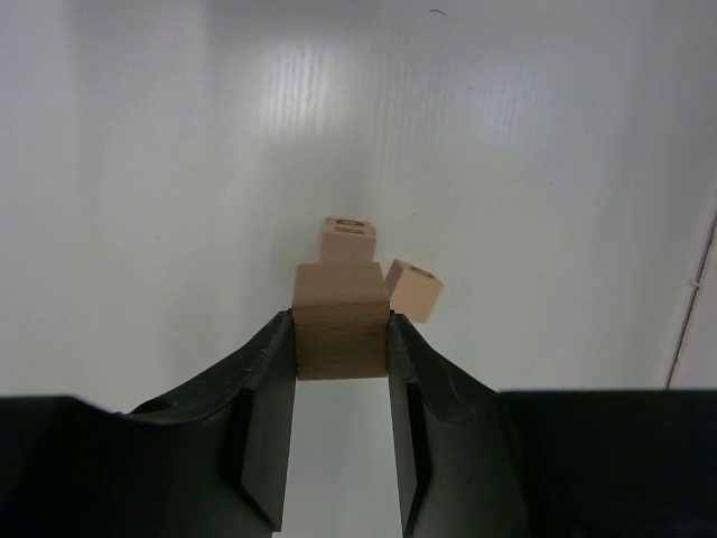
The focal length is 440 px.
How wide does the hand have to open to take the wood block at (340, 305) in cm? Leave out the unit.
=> 2.9
